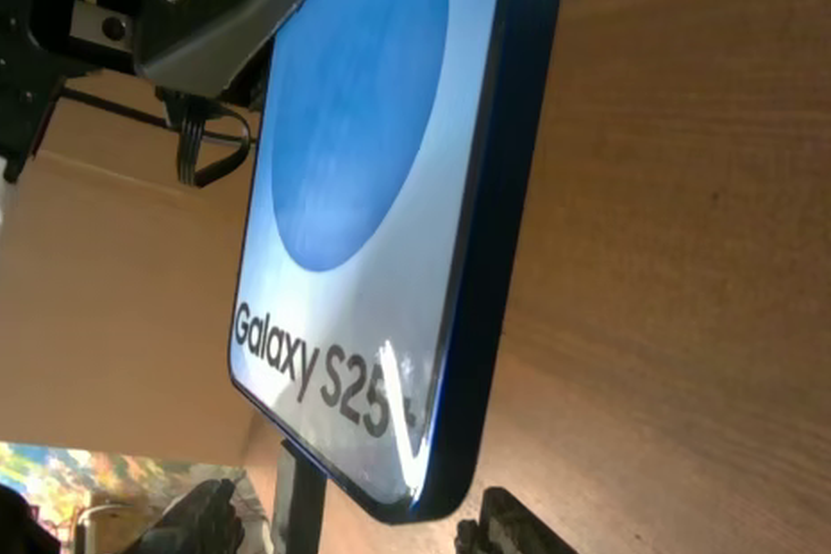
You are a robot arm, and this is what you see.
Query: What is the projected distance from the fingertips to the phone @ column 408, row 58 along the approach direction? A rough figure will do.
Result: about 1 cm
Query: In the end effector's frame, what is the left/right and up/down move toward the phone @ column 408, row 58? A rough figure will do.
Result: right: 1 cm; up: 7 cm
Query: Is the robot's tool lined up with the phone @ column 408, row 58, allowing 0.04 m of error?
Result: no
